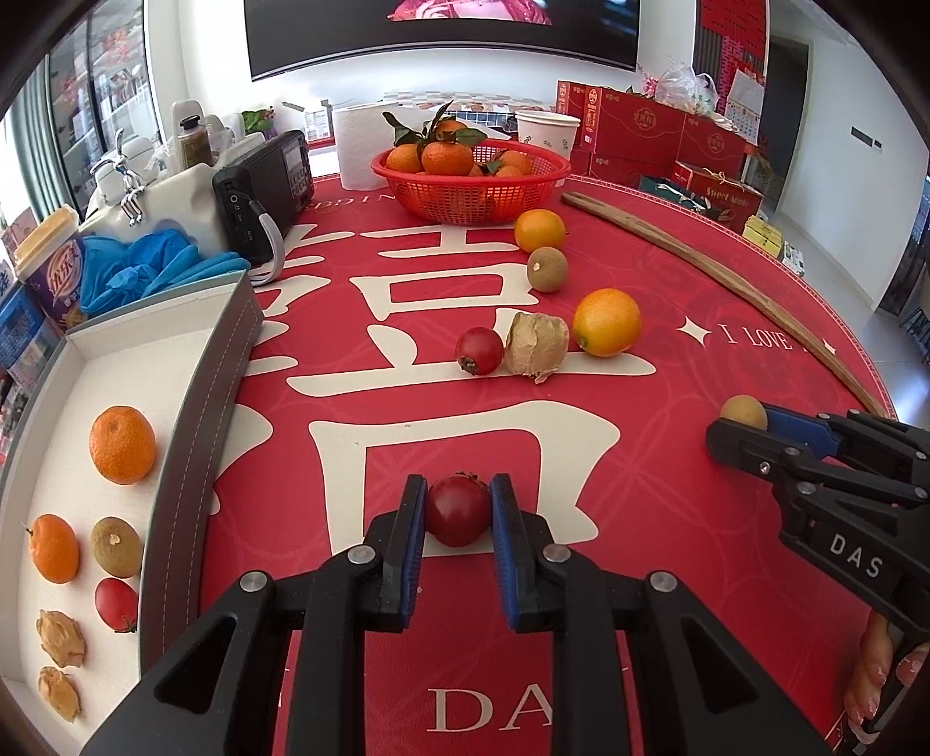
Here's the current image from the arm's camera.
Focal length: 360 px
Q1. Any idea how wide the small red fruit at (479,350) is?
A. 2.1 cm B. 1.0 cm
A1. A

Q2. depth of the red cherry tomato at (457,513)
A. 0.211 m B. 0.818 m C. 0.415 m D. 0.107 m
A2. D

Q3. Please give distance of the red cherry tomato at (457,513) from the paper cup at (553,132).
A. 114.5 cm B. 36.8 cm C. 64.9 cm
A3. B

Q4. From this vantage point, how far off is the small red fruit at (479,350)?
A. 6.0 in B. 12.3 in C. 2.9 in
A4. A

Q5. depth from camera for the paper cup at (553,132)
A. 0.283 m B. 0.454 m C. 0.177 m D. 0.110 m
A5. A

